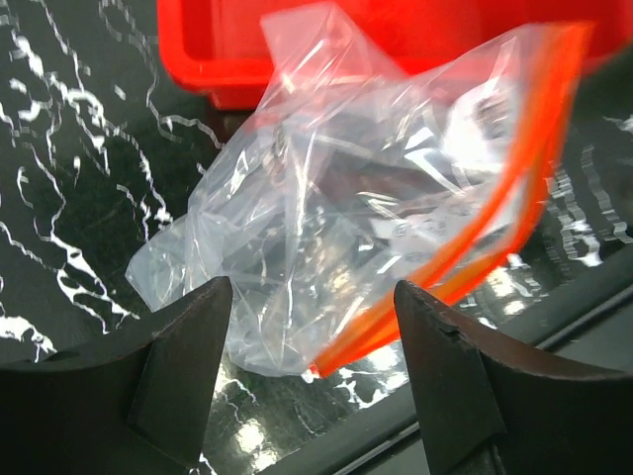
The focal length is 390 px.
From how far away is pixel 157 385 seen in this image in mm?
83

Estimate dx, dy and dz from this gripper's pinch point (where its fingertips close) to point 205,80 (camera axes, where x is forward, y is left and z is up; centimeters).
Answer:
(5.8, 5.9, 10.6)

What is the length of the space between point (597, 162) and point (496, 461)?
33.7 centimetres

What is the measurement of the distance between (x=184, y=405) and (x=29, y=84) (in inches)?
11.36

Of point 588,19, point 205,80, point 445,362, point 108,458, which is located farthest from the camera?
point 588,19

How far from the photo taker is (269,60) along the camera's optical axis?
0.21m

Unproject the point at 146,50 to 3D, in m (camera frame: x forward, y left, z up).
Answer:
(0.283, 0.127, 0.141)

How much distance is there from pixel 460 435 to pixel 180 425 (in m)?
0.07

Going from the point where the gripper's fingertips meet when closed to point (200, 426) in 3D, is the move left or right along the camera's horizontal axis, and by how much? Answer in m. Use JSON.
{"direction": "left", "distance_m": 0.033}

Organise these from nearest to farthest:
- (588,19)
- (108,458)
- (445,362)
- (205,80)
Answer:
(108,458) < (445,362) < (205,80) < (588,19)

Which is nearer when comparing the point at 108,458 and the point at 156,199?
the point at 108,458

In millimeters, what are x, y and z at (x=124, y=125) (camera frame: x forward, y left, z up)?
(278, 141, 84)

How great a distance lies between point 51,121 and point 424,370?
0.30 metres

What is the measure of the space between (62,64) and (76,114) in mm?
38

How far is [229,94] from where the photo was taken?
25.4 centimetres

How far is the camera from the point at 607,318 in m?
0.31

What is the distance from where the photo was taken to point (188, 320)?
10.4 centimetres

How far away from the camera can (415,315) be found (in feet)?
0.39

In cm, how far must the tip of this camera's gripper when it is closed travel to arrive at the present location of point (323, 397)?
16.3

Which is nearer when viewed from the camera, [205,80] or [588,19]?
[205,80]

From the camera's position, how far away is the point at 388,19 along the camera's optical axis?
0.984ft

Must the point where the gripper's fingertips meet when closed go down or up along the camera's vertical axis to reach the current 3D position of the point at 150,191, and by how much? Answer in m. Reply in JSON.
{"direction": "up", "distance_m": 0.055}

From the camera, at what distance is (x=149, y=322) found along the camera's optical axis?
10.3cm

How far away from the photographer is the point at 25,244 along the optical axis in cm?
26.6

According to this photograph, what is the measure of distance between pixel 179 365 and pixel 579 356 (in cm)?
32.6

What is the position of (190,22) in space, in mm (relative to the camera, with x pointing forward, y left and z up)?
(224, 75, 128)

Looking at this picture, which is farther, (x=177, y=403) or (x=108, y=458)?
(x=177, y=403)
